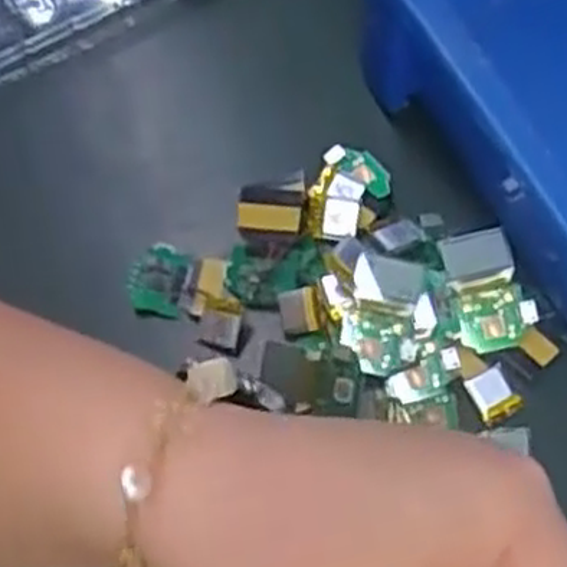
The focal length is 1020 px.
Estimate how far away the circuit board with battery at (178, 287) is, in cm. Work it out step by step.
Endpoints: (129, 299), (239, 301)
True size ≈ 3.7 cm
Apparent size = √((239 − 129)² + (301 − 299)²) = 110 px
Distance = focal length × true size / apparent size = 1020 × 3.7 / 110 = 34.3 cm
